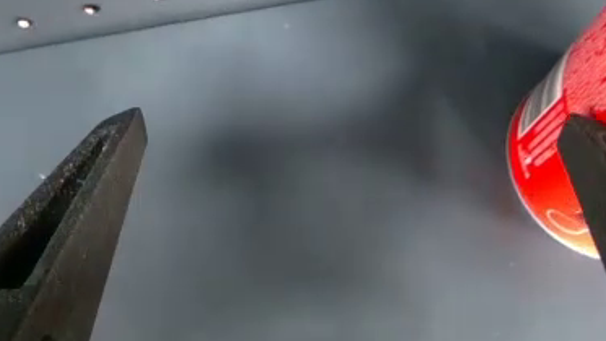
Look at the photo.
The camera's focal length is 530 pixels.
- Estimate how far from the lens the point at (413, 57) is.
[1] 12.7 cm
[2] 19.2 cm
- [2]
- How far does the camera sit from the point at (275, 69)?
[1] 35.5 cm
[2] 19.3 cm
- [2]
- Looking at this photo, what's the depth of the point at (345, 176)?
[1] 12.2 cm
[2] 18.2 cm
- [2]
